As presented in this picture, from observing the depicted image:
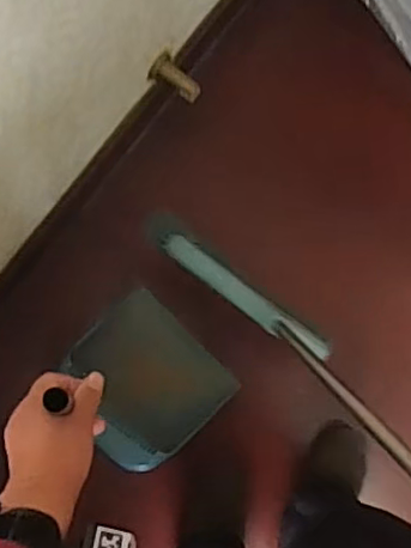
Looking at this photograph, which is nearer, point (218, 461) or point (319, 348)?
point (319, 348)

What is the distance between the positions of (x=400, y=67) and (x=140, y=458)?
2.581ft

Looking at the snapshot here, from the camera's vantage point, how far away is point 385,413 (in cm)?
122.8

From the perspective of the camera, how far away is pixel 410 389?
123.4 centimetres

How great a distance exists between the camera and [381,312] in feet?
4.08

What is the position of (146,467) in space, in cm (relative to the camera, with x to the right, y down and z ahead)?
(-8.6, 28.7, 105.3)

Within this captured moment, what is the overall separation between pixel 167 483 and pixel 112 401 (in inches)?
7.30

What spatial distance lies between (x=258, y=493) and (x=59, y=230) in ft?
1.74

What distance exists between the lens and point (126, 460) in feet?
3.43

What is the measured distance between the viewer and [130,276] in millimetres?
1220

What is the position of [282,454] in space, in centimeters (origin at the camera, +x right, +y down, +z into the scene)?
(12.6, 29.4, 114.7)

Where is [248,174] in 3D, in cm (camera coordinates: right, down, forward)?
(7.7, -17.5, 124.5)

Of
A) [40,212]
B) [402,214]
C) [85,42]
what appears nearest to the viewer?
[85,42]

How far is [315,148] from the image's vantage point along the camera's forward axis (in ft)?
4.10

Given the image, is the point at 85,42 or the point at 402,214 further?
the point at 402,214

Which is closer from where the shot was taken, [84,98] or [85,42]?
[85,42]

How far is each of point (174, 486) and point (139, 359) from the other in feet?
0.75

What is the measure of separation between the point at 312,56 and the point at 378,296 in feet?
1.42

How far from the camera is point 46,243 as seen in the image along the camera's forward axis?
1136mm

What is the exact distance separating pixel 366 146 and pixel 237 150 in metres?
0.23

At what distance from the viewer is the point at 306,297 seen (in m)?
1.25

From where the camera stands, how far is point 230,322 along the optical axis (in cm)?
119.1

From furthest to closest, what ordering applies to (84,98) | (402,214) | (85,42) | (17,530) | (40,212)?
(402,214) → (40,212) → (84,98) → (85,42) → (17,530)
